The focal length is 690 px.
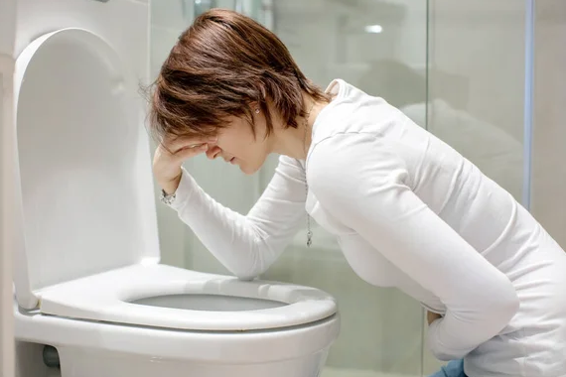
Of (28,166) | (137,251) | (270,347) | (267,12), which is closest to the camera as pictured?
(270,347)

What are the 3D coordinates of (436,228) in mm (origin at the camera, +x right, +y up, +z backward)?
(182, -48, -822)

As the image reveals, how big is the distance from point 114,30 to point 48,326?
1.82 feet

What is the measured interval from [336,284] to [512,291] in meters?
0.75

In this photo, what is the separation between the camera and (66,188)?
1145 millimetres

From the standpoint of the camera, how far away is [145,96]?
1.17 m

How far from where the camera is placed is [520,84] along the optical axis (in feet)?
4.66

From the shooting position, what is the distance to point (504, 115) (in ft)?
4.70

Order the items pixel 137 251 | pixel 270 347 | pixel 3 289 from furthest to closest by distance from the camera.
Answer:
pixel 137 251, pixel 270 347, pixel 3 289

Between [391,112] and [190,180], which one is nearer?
[391,112]

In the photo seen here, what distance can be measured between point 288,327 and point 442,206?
26 centimetres

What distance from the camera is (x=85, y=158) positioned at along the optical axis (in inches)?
46.8

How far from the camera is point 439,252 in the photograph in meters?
0.82

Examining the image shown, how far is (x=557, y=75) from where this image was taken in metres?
1.47

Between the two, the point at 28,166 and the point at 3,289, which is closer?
the point at 3,289

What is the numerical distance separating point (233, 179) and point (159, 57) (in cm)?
32

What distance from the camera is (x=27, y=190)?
3.48 ft

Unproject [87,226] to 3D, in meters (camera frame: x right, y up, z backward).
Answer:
(-0.33, -0.07, -1.18)

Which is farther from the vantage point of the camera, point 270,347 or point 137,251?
point 137,251

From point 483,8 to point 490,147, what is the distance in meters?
0.29

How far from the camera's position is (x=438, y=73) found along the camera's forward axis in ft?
4.79

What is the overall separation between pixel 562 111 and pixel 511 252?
694mm

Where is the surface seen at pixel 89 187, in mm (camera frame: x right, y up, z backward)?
(-333, 3, -1195)
